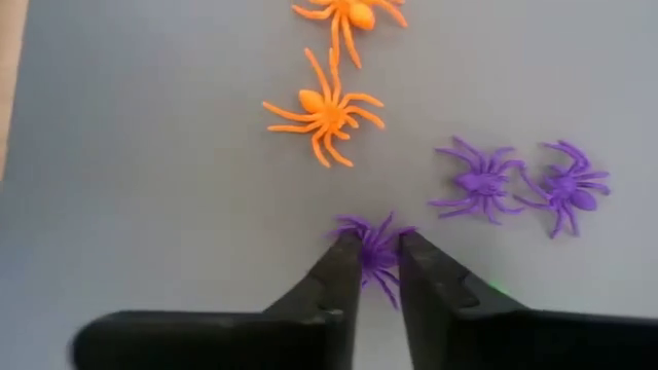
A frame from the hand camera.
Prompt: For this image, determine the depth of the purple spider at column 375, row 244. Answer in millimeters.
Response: Roughly 106 mm from the viewpoint.

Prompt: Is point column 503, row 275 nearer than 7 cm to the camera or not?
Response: no

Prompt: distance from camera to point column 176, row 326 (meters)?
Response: Around 0.036 m.

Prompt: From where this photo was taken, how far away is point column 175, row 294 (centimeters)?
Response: Roughly 10.5 cm from the viewpoint.

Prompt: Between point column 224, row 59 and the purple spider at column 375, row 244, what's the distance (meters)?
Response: Roughly 0.072 m.

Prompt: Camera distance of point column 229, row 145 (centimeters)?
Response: Its depth is about 10.0 cm.

